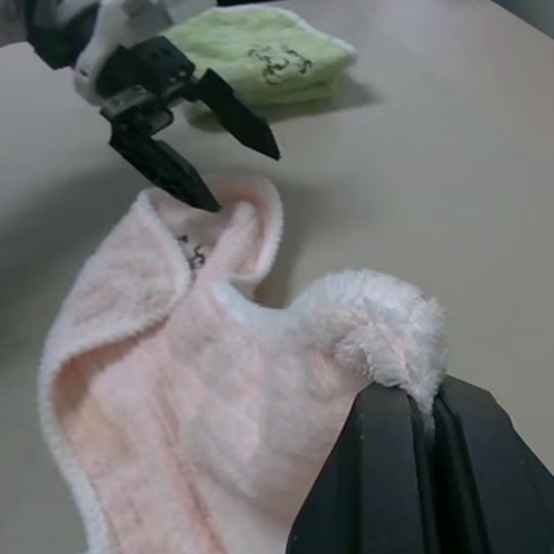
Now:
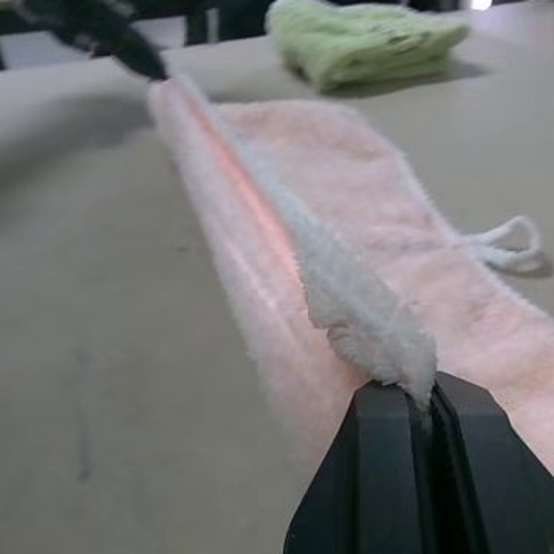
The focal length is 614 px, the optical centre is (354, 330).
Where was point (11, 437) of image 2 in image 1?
out of view
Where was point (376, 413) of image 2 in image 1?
on the gripper
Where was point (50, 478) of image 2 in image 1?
out of view
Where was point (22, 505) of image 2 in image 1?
out of view
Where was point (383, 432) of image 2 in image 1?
on the gripper
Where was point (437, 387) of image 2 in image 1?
on the gripper
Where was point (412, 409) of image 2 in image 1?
on the gripper
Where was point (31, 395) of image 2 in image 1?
out of view
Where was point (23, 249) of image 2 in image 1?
out of view
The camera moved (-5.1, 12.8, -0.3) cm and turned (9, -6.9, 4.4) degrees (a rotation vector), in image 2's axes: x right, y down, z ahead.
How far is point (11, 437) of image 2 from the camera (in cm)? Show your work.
In image 1: out of view, so can't triangulate
Depth by eye ~ 23.0 cm
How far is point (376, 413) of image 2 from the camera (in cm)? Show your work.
In image 1: it moves with the camera, so can't triangulate
Depth by eye ~ 7.8 cm
